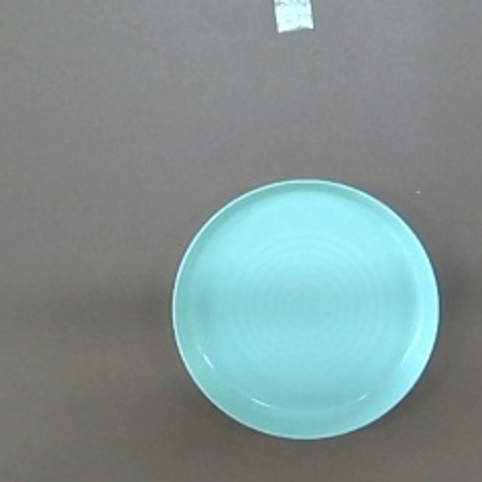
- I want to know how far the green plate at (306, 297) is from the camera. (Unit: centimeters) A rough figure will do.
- roughly 56 cm
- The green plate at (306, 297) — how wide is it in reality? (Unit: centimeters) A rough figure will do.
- roughly 18 cm
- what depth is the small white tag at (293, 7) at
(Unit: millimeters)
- roughly 526 mm
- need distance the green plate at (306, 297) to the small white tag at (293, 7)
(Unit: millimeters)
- roughly 199 mm
